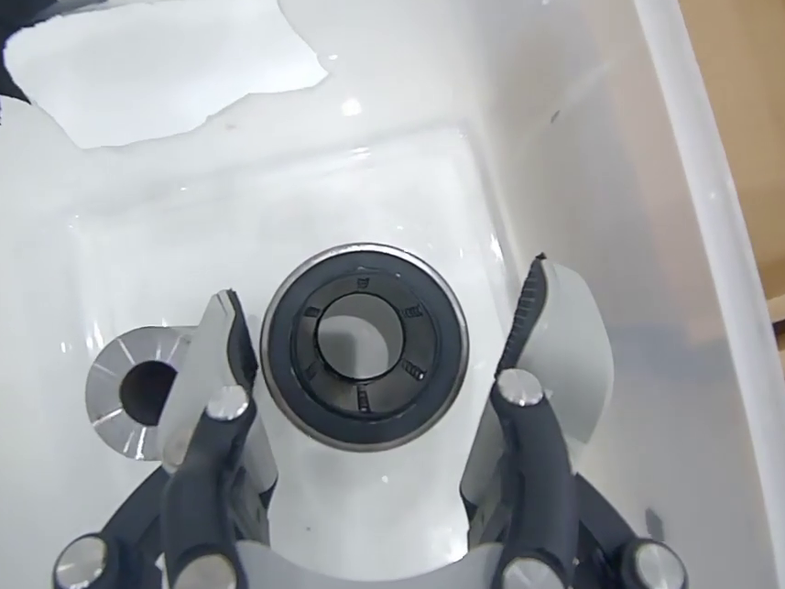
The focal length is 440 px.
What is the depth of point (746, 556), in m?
0.093
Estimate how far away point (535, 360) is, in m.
0.094
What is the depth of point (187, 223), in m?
0.174
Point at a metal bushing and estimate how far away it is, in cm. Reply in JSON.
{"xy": [133, 372], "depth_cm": 12.3}
